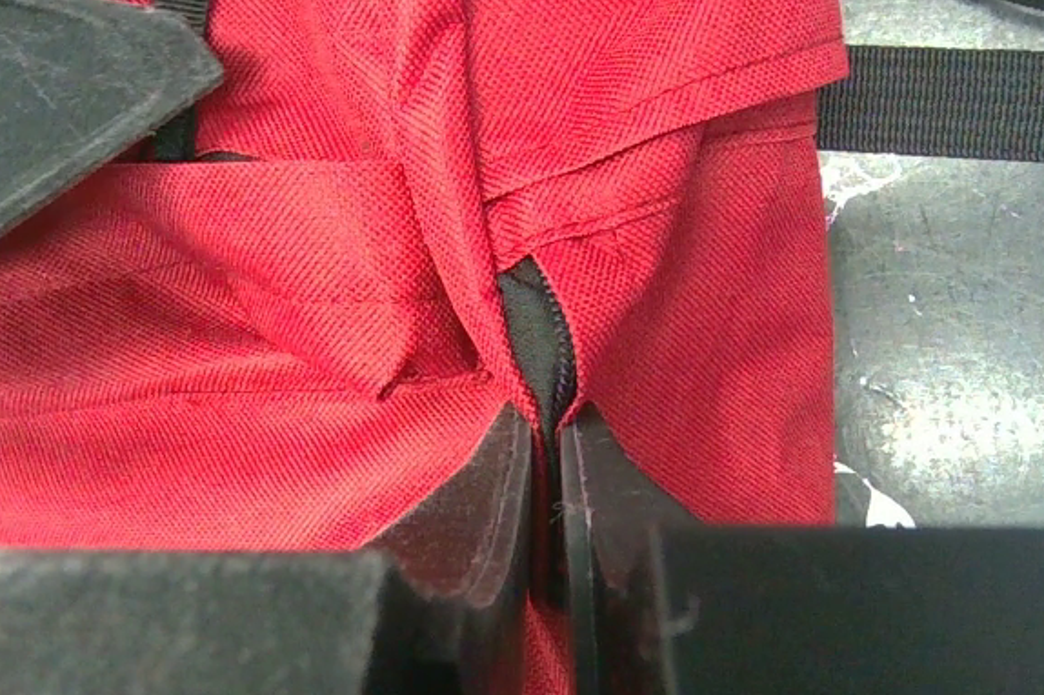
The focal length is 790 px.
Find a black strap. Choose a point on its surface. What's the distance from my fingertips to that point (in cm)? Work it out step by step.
Where the fingertips would meet: at (549, 415), depth ≈ 14.9 cm
Black strap: at (941, 102), depth ≈ 19.1 cm
Ahead = object depth - fingertip depth = 19.1 - 14.9 = 4.2 cm
Right of the fingertips ≈ 9.5 cm
Down from the fingertips ≈ -7.0 cm
Total distance = √(ahead² + right² + down²) = √(4.2² + 9.5² + (-7.0)²) = 12.5 cm
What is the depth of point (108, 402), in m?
0.164
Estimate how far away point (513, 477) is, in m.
0.103
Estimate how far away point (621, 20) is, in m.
0.134
